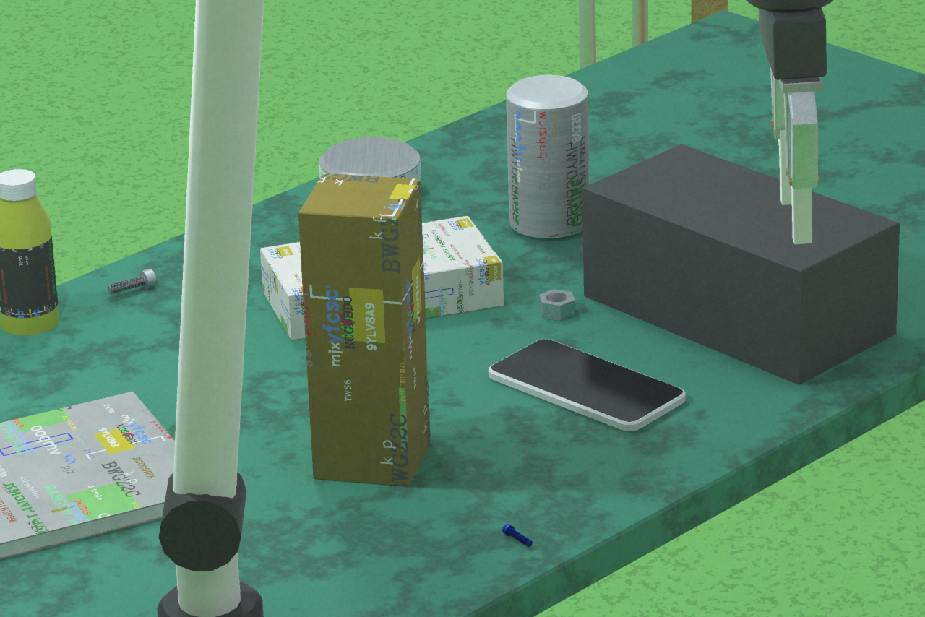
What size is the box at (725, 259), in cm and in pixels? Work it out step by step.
True size: about 25.8 cm
Edges: (582, 207), (896, 321)
Size in the image = sqrt((896 - 582)^2 + (321 - 207)^2) = 334 px
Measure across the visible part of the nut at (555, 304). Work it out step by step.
True size: about 2.8 cm
Edges: (539, 304), (574, 304)
Size in the image = 574 - 539 = 35 px
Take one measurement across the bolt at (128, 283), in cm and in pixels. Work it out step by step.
True size: about 3.9 cm
Edges: (108, 289), (156, 277)
Size in the image = sqrt((156 - 108)^2 + (289 - 277)^2) = 49 px
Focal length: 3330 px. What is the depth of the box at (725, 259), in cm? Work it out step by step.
Depth = focal length * true size / size in the image = 3330 * 25.8 / 334 = 257.2 cm
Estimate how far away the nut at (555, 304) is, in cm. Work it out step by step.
Depth = focal length * true size / size in the image = 3330 * 2.8 / 35 = 266.4 cm
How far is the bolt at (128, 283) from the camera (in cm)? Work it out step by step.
Depth = focal length * true size / size in the image = 3330 * 3.9 / 49 = 265.0 cm
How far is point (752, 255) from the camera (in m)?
2.464
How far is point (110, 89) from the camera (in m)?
5.080
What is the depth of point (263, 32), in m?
5.273
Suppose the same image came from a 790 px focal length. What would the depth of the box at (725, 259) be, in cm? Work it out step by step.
Depth = focal length * true size / size in the image = 790 * 25.8 / 334 = 61.0 cm
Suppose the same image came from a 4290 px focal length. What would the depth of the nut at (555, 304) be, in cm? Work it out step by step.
Depth = focal length * true size / size in the image = 4290 * 2.8 / 35 = 343.2 cm
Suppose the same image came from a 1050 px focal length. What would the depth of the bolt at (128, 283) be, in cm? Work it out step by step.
Depth = focal length * true size / size in the image = 1050 * 3.9 / 49 = 83.6 cm
